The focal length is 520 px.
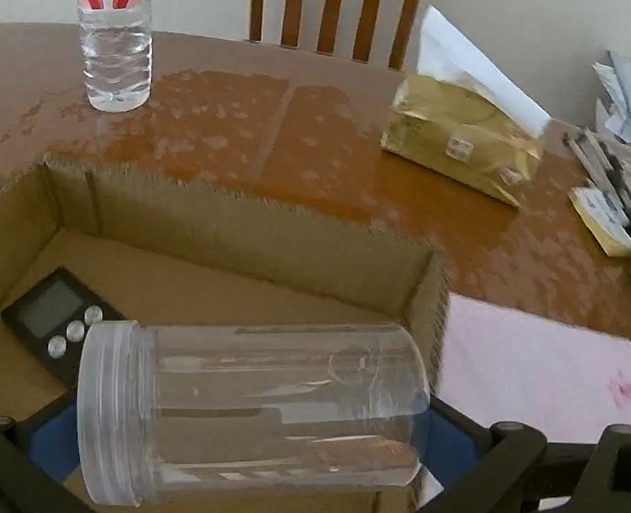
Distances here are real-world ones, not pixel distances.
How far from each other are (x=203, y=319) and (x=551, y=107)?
119.2cm

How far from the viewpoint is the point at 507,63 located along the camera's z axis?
1.128m

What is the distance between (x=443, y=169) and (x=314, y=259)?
7.31 inches

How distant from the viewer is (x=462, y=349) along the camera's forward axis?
31.9 centimetres

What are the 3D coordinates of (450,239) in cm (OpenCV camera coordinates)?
(10.3, -1.3, 38.6)

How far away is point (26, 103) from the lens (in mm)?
433

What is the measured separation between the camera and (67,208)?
0.306 m

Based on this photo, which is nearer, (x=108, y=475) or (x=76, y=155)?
(x=108, y=475)

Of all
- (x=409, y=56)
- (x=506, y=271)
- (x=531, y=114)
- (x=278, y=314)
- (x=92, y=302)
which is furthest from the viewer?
(x=409, y=56)

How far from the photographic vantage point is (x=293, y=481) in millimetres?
109

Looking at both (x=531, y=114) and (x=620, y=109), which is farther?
(x=620, y=109)

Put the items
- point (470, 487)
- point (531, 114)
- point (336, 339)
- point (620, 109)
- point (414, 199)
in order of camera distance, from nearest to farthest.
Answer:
point (470, 487)
point (336, 339)
point (531, 114)
point (414, 199)
point (620, 109)

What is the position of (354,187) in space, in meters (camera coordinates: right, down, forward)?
(0.031, -0.054, 0.408)

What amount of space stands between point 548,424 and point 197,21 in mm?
1198

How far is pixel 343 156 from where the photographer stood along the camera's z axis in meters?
0.432

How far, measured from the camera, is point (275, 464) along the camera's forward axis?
4.26 inches

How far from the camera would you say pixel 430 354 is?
22.7 cm

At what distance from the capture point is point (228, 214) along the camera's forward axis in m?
0.284

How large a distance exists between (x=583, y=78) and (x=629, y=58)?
13.5 centimetres

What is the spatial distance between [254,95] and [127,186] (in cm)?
22.9

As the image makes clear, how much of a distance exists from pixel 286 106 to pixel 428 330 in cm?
29.5

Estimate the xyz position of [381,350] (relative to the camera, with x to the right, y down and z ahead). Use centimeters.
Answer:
(1.6, 2.3, 12.6)

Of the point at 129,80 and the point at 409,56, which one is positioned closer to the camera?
the point at 129,80
